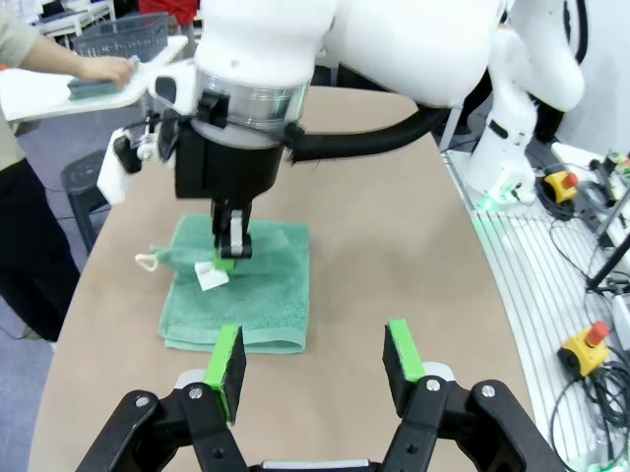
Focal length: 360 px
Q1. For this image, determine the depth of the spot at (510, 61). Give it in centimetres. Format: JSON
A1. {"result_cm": 62.3}

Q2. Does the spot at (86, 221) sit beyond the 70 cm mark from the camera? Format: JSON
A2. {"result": true}

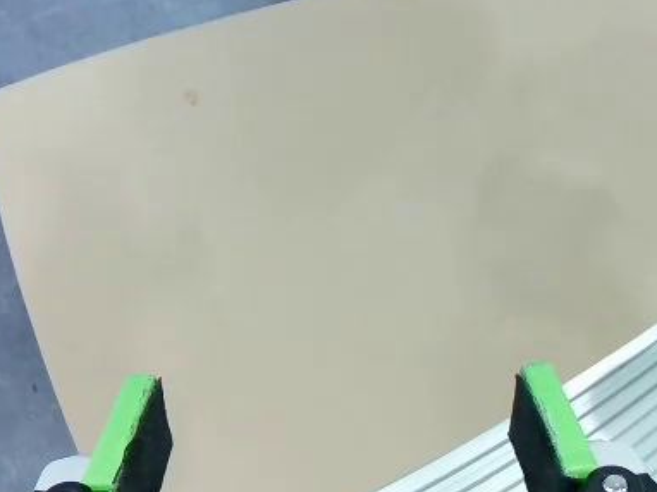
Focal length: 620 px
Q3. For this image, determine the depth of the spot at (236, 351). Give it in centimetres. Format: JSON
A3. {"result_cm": 65.0}

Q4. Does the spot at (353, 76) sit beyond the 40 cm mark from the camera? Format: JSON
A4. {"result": true}

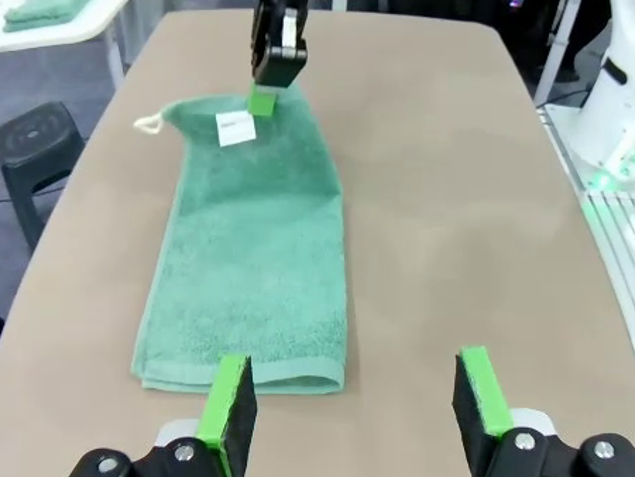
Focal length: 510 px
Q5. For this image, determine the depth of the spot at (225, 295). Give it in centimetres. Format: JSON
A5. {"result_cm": 45.3}

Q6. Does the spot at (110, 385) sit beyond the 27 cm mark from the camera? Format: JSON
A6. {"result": true}

